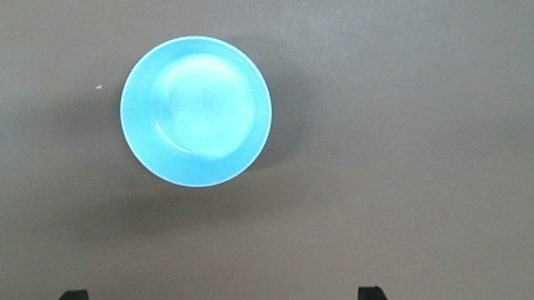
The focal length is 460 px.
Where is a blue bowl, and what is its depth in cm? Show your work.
Location: (195, 111)
Endpoints: (119, 111), (272, 111)
Size in pixels = 272 - 119 = 153 px
True size ≈ 12.8 cm
Distance = focal length × true size / size in pixels = 460 × 12.8 / 153 = 38.5 cm
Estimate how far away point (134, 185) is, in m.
0.42
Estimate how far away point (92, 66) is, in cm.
40.5
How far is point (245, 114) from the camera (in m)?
0.41
